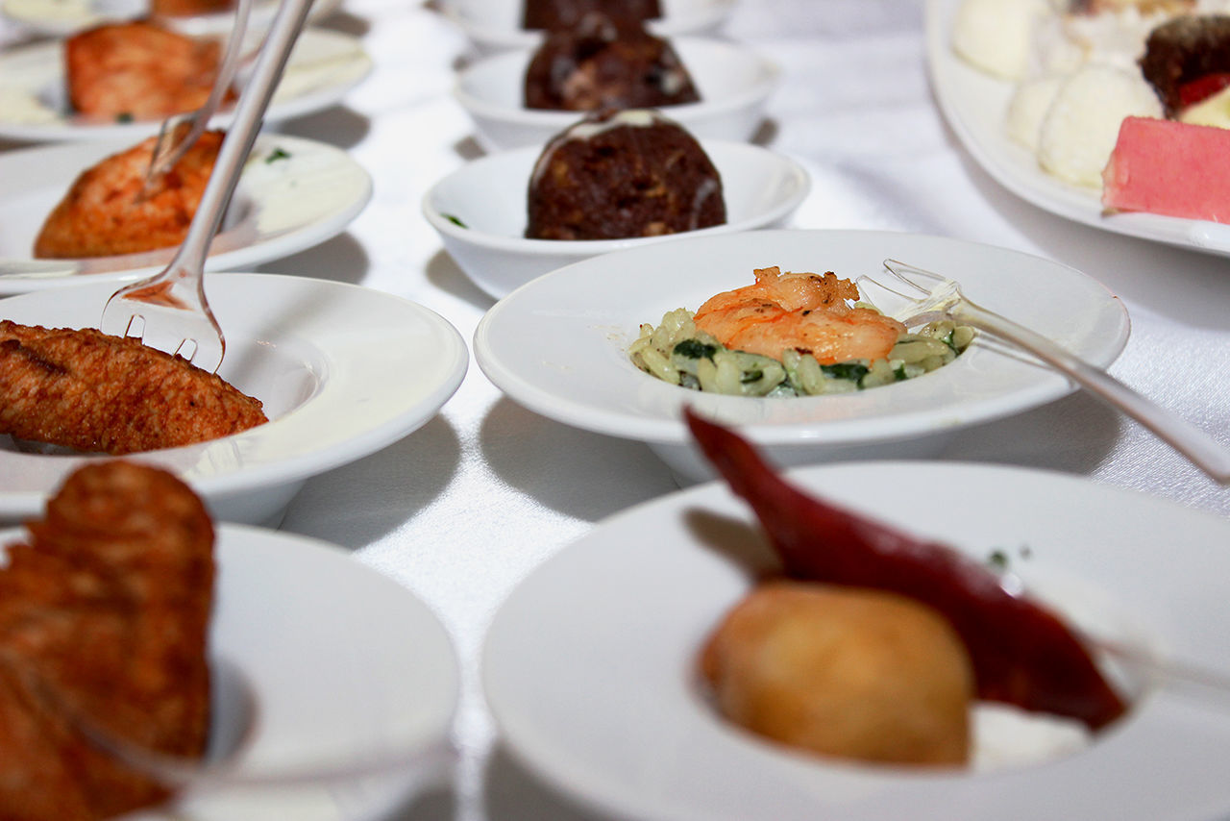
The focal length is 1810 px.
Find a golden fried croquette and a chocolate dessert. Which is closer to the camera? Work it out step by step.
Golden fried croquette: at (844, 673), depth ≈ 31.1 cm
Chocolate dessert: at (624, 180), depth ≈ 54.5 cm
Comparison: 31.1 < 54.5
Closer: golden fried croquette
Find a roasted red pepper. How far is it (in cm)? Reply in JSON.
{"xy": [925, 576], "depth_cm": 33.1}
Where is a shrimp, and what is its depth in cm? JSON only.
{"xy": [798, 317], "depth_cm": 44.1}
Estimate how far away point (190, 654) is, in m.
0.326
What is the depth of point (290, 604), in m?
0.346
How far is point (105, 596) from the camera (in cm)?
32.6
